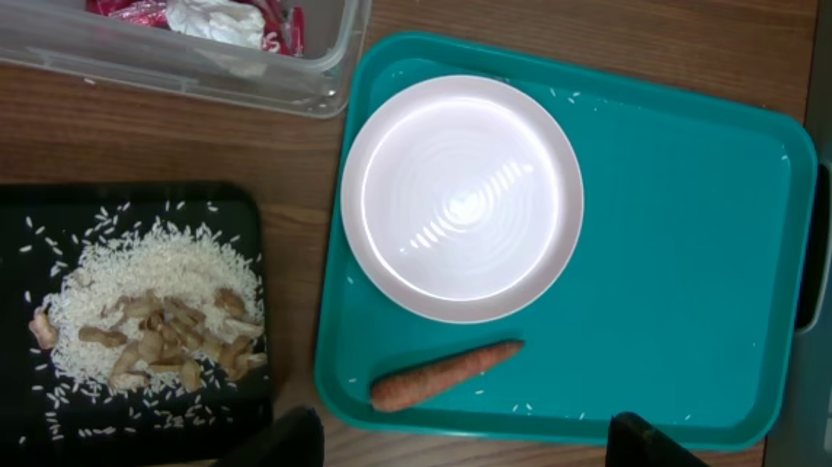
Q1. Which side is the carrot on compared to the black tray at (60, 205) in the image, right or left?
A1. right

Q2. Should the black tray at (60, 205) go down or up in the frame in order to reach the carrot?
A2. down

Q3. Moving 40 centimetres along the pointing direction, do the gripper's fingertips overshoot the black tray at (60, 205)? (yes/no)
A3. Yes

